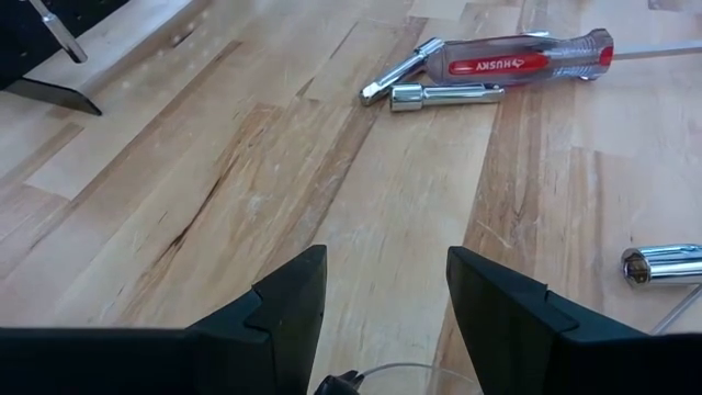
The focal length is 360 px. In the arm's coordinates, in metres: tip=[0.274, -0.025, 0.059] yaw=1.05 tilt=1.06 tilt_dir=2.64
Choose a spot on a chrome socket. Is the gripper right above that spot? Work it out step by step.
Chrome socket: at (664, 264)
Where the gripper would land: (384, 328)
Offset right in the image ≈ 0.113 m
Offset up in the image ≈ 0.015 m
Image right, in the arm's axes = (cos(yaw), sin(yaw)) = (cos(1.05), sin(1.05)) = (0.498, 0.867)
Image up, in the arm's axes = (-sin(yaw), cos(yaw)) = (-0.867, 0.498)
Move = offset right * image right + offset up * image up = 0.113 * (0.498, 0.867) + 0.015 * (-0.867, 0.498) = (0.043, 0.105) m
Target = tip + move = (0.274, -0.025) + (0.043, 0.105) = (0.317, 0.080) m
Distance to move = sqrt(0.043^2 + 0.105^2) = 0.113 m
Lined up (within 0.02 m)? 0.113 >= 0.02, so no
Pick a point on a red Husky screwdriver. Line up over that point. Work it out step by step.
Red Husky screwdriver: at (524, 60)
Where the gripper would land: (384, 328)
Offset right in the image ≈ 0.093 m
Offset up in the image ≈ 0.147 m
Image right, in the arm's axes = (cos(yaw), sin(yaw)) = (cos(1.05), sin(1.05)) = (0.498, 0.867)
Image up, in the arm's axes = (-sin(yaw), cos(yaw)) = (-0.867, 0.498)
Move = offset right * image right + offset up * image up = 0.093 * (0.498, 0.867) + 0.147 * (-0.867, 0.498) = (-0.081, 0.154) m
Target = tip + move = (0.274, -0.025) + (-0.081, 0.154) = (0.193, 0.129) m
Distance to move = sqrt((-0.081)^2 + 0.154^2) = 0.174 m
Lined up before moving (within 0.02 m)? 0.174 >= 0.02, so no
